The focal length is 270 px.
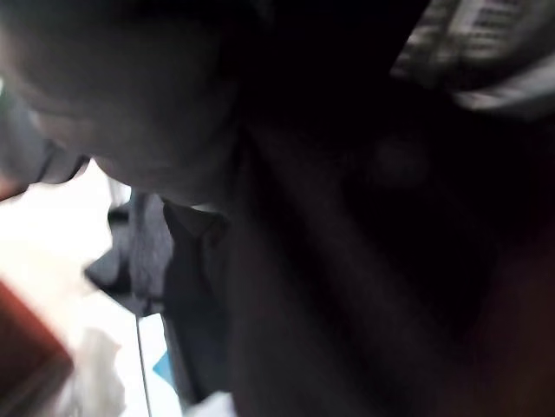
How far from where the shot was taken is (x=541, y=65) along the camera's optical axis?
0.080 m

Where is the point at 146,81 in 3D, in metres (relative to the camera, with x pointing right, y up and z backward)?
(-0.024, 0.028, -0.055)

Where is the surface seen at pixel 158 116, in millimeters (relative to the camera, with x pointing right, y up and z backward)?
(-23, 23, -60)

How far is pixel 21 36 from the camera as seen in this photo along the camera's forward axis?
45 millimetres

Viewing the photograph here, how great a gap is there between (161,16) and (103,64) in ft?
0.046

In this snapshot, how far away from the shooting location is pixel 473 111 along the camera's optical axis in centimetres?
8.6

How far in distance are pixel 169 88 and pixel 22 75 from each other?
0.026 m

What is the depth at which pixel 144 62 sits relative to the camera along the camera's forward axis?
0.053 metres

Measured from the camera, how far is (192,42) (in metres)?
0.055

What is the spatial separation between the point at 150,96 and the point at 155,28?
0.012 metres

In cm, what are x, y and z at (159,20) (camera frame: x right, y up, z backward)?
(-1.9, 3.7, -5.1)

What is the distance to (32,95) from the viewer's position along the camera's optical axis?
0.178ft

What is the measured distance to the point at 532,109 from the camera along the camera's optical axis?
76mm

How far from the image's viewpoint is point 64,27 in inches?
1.78

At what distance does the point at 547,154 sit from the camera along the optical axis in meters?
0.073
